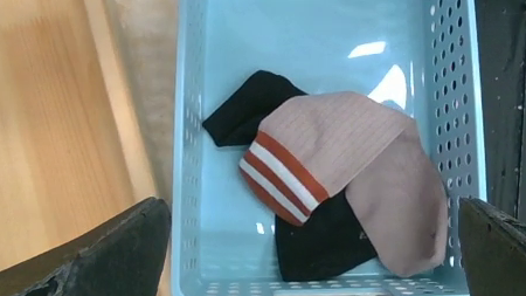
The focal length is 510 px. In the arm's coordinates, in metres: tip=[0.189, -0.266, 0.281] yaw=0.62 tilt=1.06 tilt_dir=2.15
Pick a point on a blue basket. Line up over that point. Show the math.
Blue basket: at (333, 7)
Where the gripper would land: (288, 234)
Offset right in the image ≈ 0.037 m
Offset up in the image ≈ 0.196 m
Image right, in the arm's axes = (cos(yaw), sin(yaw)) = (cos(0.62), sin(0.62)) = (0.814, 0.581)
Image up, in the arm's axes = (-sin(yaw), cos(yaw)) = (-0.581, 0.814)
Move = offset right · image right + offset up · image up = 0.037 · (0.814, 0.581) + 0.196 · (-0.581, 0.814) = (-0.084, 0.181) m
New position = tip + move = (0.189, -0.266) + (-0.084, 0.181) = (0.105, -0.085) m
Length of the move = √((-0.084)² + 0.181²) = 0.200 m
Lined up already (within 0.02 m)? 0.200 ≥ 0.02, so no
